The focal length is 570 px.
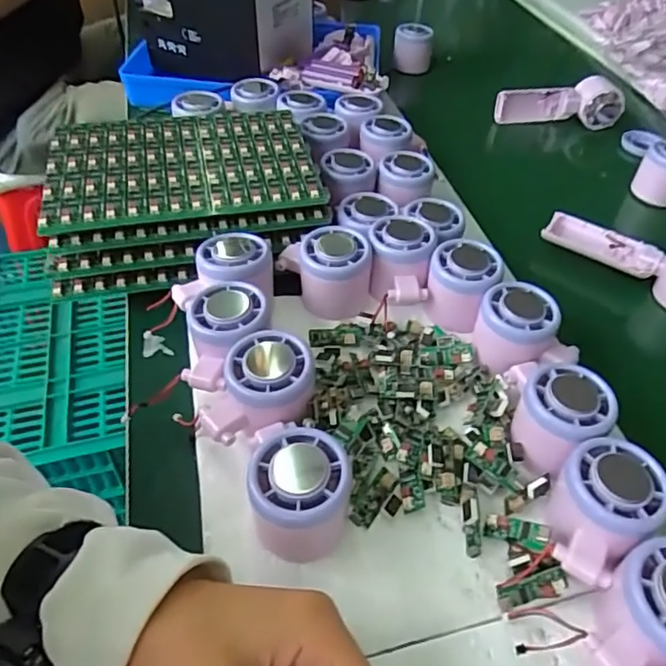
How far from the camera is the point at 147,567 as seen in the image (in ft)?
0.891

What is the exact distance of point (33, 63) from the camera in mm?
986

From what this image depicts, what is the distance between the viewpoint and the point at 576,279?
554 mm

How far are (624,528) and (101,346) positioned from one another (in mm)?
786

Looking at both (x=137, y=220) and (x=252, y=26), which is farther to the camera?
(x=252, y=26)

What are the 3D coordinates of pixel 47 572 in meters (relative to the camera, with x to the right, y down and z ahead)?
(-0.131, 0.110, 0.281)

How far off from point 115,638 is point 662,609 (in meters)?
0.247

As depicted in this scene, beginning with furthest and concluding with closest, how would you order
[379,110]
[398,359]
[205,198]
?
[379,110]
[205,198]
[398,359]

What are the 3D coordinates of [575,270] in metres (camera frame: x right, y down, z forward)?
(0.240, -0.063, 0.551)

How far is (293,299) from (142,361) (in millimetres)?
127

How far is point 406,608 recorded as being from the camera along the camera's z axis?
0.321m

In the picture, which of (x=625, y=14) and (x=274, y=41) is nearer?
(x=274, y=41)

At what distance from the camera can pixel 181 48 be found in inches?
27.74

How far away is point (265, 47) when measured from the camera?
2.216ft

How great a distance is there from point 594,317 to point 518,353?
0.213 m

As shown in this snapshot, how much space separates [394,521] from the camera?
1.154 ft

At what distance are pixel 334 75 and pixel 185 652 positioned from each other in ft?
2.022

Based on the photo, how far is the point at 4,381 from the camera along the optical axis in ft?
2.765

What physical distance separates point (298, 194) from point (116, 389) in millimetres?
508

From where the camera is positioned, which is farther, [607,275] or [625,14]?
[625,14]

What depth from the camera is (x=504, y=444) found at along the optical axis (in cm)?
37.1

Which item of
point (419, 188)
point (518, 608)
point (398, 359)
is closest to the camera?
point (518, 608)

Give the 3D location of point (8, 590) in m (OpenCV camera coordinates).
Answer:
(-0.154, 0.122, 0.291)
